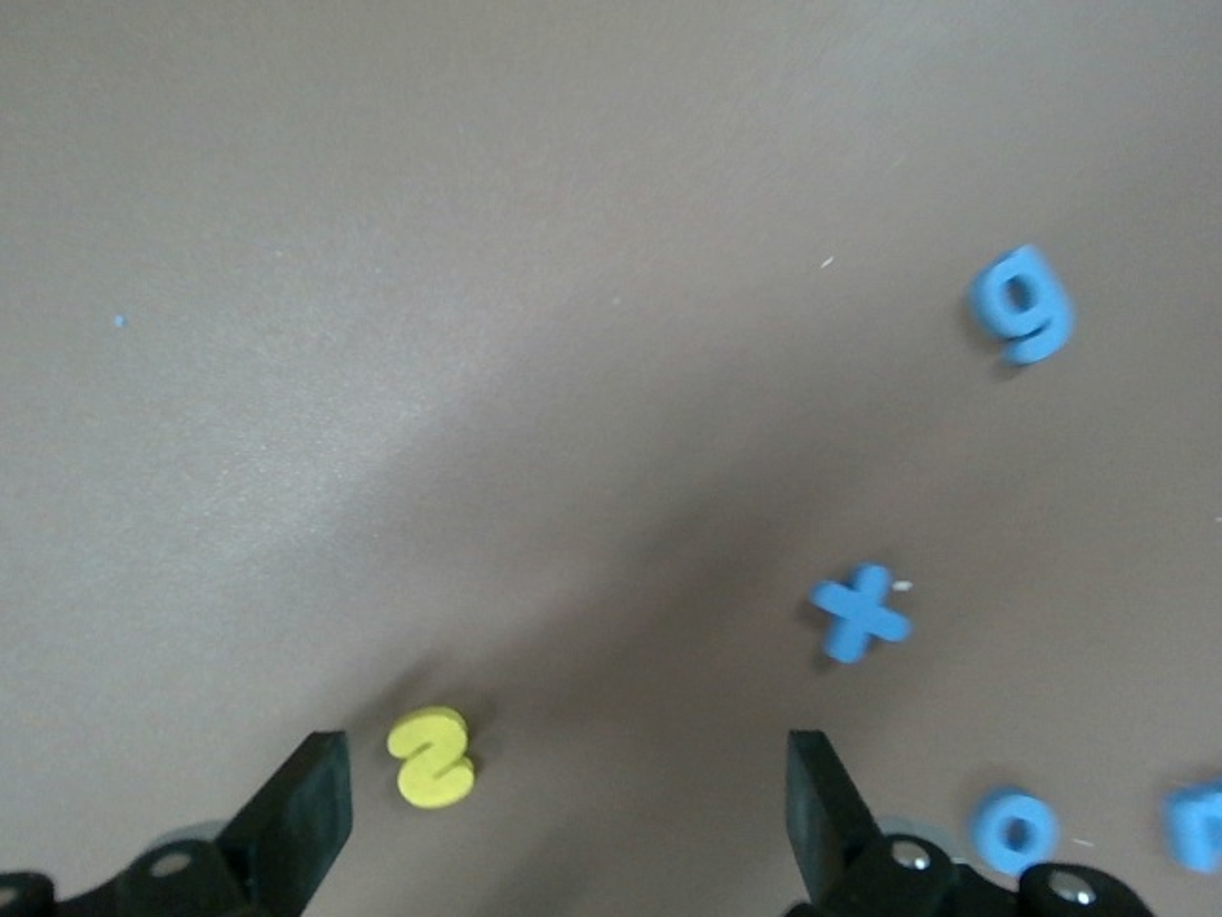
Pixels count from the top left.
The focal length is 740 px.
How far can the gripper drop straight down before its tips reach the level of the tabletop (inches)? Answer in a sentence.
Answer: The tips are 1.8 in up.
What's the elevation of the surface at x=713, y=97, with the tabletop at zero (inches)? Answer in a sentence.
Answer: It's 0.0 in up.
